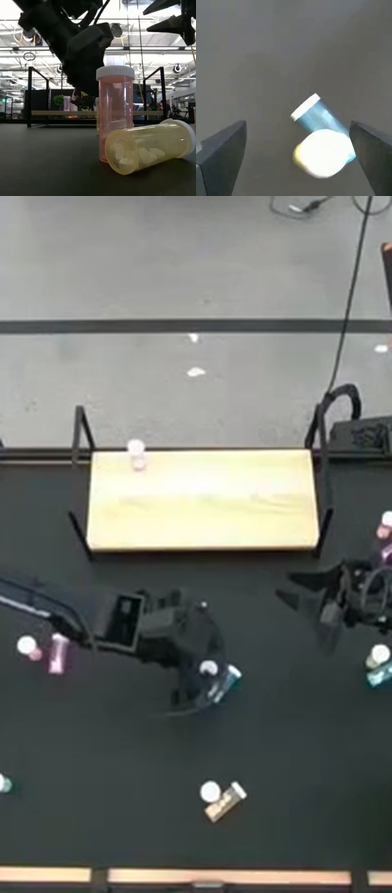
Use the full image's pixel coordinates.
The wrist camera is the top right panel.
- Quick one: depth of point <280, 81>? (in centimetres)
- Its depth is about 18.4cm.
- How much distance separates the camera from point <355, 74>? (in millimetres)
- 197mm or so.
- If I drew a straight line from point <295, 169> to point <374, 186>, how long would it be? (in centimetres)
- Just about 8.3cm.
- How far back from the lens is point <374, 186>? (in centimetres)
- It's 8.5cm away.
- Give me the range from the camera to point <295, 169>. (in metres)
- 0.156m or so.
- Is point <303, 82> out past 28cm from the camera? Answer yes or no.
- no
